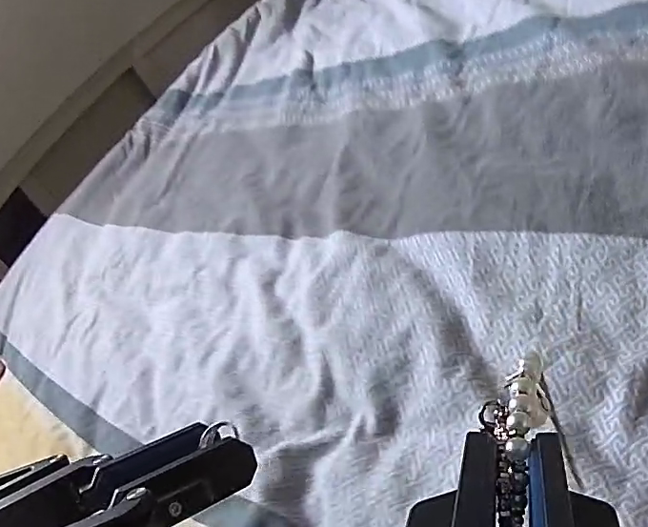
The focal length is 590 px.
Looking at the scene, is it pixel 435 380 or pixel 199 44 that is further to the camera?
pixel 199 44

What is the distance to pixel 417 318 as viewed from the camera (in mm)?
291

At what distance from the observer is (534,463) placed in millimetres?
101

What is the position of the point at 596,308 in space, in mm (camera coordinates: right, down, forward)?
(118, 19, 236)

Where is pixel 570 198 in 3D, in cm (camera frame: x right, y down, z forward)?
(12.7, -3.5, 28.5)

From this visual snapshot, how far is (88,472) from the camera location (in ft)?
0.636

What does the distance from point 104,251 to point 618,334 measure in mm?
547

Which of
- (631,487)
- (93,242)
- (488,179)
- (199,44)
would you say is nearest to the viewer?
(631,487)

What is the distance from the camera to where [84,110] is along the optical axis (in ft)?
4.727

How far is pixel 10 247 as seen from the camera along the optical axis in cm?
134.3

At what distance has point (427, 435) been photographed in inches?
9.51

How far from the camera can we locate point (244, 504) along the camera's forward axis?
10.91 inches

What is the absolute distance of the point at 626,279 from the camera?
0.765 feet

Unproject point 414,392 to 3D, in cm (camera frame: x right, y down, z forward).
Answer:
(4.0, 5.9, 26.2)

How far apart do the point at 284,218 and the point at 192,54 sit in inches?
54.25

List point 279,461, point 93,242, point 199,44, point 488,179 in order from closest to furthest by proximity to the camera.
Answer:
point 279,461 < point 488,179 < point 93,242 < point 199,44

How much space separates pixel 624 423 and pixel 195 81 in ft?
2.814

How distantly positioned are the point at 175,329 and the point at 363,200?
0.167 m

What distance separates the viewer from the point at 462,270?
29.7 cm

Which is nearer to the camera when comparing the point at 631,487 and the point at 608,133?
the point at 631,487

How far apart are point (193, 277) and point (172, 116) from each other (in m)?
0.474

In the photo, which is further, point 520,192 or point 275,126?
point 275,126

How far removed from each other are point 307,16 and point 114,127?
80.6cm
